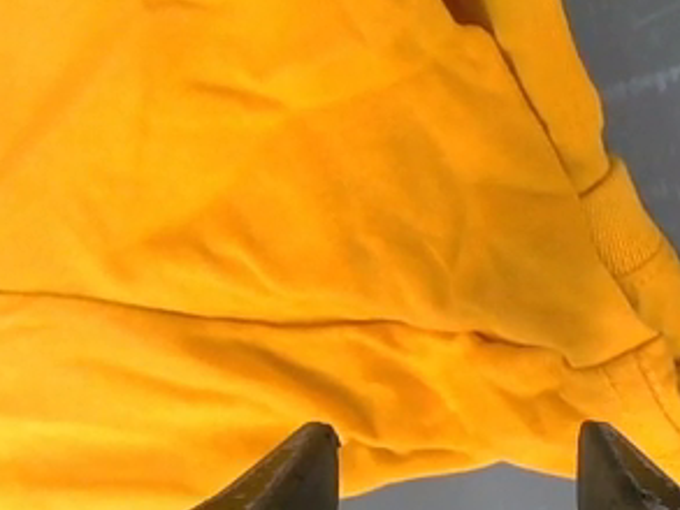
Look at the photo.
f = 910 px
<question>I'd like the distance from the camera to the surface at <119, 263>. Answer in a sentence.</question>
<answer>The camera sees the surface at <119, 263> at a depth of 20.6 cm.</answer>
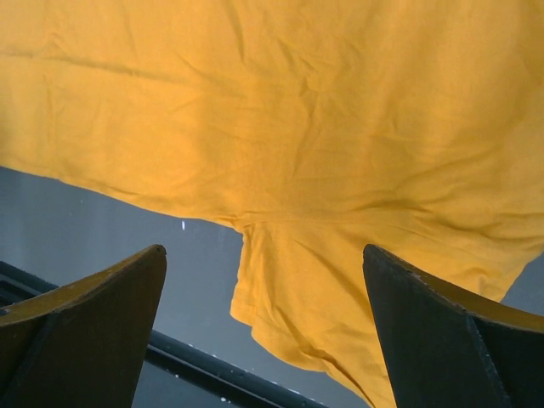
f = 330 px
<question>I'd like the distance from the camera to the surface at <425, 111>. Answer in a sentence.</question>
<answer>The camera sees the surface at <425, 111> at a depth of 20.1 cm.</answer>
